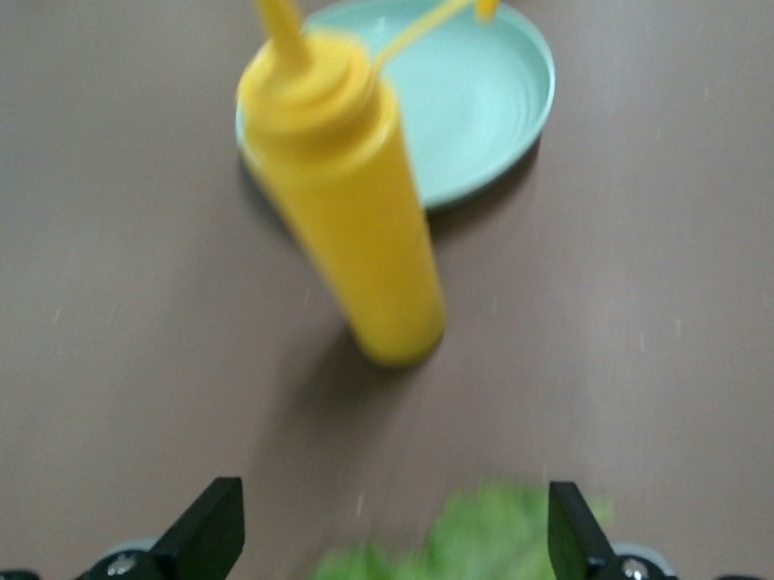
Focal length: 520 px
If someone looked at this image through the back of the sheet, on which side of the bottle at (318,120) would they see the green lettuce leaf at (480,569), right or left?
left

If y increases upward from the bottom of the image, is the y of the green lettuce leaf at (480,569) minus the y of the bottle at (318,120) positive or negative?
negative

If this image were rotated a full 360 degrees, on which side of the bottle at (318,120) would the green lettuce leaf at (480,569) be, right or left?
right

